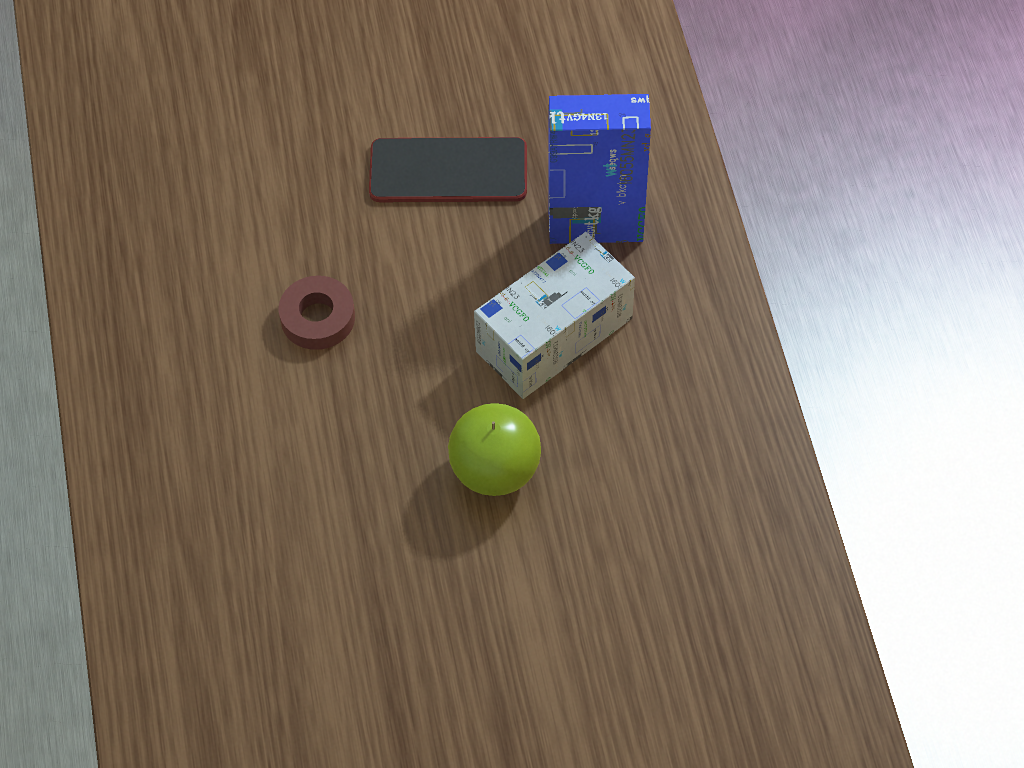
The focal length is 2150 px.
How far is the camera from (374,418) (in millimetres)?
1951

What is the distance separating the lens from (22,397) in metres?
2.834

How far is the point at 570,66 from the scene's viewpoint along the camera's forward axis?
2154 mm

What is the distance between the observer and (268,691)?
5.962ft

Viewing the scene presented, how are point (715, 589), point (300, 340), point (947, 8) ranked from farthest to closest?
point (947, 8)
point (300, 340)
point (715, 589)

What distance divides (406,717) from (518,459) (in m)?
0.240

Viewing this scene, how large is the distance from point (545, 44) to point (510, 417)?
0.480 m

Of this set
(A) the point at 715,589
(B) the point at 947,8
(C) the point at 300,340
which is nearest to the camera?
(A) the point at 715,589

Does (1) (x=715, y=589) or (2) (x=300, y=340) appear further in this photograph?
(2) (x=300, y=340)

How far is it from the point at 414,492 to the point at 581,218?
309 mm

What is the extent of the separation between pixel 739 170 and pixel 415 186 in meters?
1.026

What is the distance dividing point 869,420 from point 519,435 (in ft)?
3.429

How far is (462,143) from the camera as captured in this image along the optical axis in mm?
2097

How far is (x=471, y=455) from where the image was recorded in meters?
1.855

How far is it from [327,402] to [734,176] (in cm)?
118.5

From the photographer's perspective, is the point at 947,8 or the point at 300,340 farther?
the point at 947,8

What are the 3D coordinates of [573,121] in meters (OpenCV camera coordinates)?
(0.054, -0.231, 1.897)

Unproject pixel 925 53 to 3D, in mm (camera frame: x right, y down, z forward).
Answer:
(597, -477, 3107)

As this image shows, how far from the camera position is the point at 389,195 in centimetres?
206.6

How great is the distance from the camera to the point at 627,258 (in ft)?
6.678

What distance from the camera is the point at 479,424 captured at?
1.862 meters

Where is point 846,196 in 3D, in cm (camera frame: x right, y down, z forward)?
(46.3, -26.0, 298.0)

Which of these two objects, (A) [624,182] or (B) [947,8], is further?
(B) [947,8]
